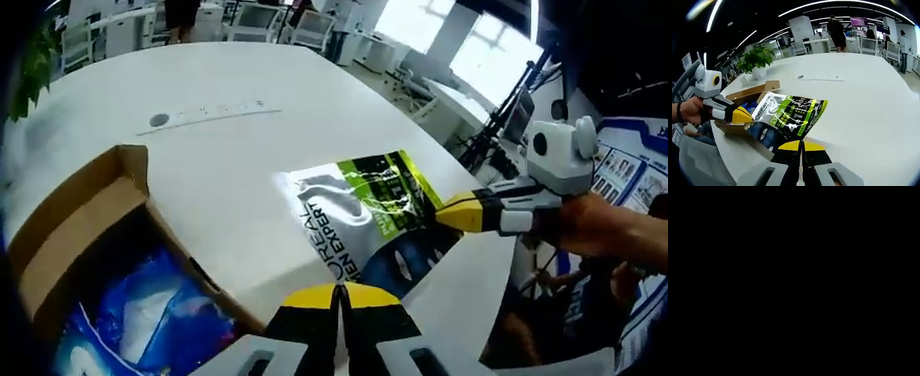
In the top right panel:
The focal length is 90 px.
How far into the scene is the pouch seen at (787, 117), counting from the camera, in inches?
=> Its depth is about 6.1 in.
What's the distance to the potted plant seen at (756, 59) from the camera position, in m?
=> Approximately 0.648 m.
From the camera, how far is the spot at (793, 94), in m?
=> Maybe 0.401 m.
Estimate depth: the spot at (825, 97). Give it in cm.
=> Around 32.5 cm.
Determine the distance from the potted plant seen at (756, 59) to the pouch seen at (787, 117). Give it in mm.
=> Looks like 672 mm.
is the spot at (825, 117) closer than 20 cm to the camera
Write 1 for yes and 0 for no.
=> 0
